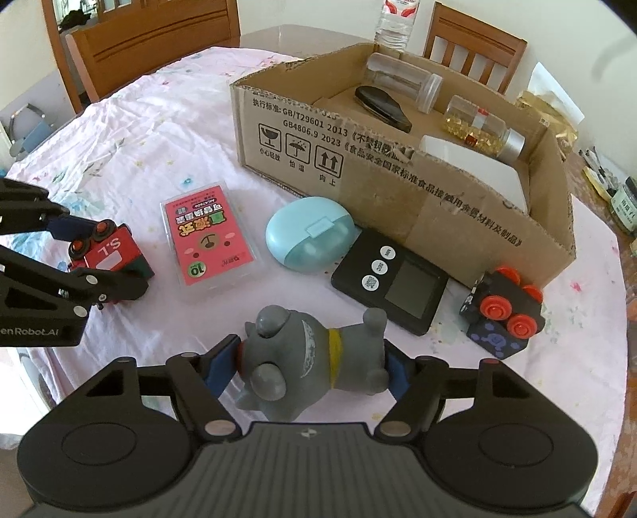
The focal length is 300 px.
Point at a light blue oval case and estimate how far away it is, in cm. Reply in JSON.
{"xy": [308, 234], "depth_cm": 17.7}
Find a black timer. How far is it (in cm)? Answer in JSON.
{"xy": [381, 274], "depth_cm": 18.2}
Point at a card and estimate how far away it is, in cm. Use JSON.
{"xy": [209, 242], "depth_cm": 18.4}
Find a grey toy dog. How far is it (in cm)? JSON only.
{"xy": [290, 360], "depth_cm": 10.8}
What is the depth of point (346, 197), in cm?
19.3
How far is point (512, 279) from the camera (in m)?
0.145
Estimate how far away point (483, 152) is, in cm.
26.4
